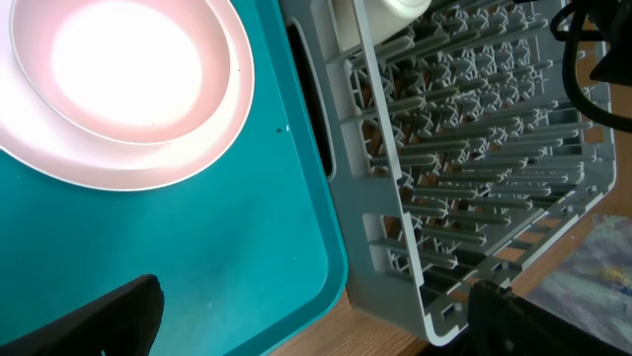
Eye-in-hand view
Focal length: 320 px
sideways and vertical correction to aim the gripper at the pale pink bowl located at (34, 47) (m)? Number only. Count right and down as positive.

(-0.186, -0.057)

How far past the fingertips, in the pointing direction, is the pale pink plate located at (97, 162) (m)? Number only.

0.140

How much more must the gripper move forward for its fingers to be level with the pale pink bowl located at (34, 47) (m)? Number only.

0.154

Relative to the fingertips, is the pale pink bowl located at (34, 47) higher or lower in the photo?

higher

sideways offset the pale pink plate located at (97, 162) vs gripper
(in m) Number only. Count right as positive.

-0.158

